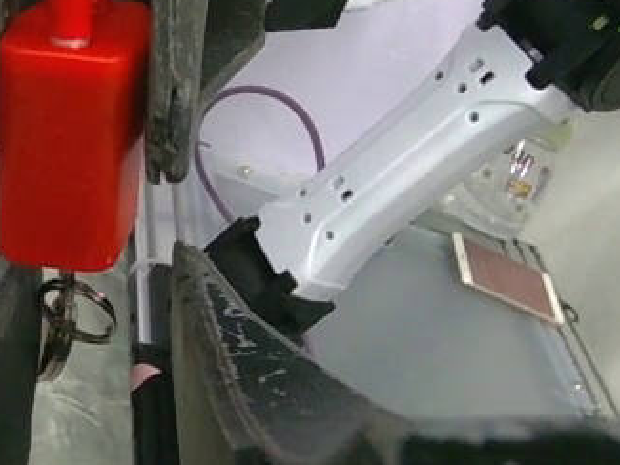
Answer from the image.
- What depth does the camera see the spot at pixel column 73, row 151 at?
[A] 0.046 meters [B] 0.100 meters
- [B]
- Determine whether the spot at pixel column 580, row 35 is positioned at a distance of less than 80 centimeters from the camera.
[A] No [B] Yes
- [B]
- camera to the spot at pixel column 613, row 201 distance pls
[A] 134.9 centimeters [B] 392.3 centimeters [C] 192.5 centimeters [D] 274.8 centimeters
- [A]
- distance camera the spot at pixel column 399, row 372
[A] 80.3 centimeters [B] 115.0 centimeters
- [A]
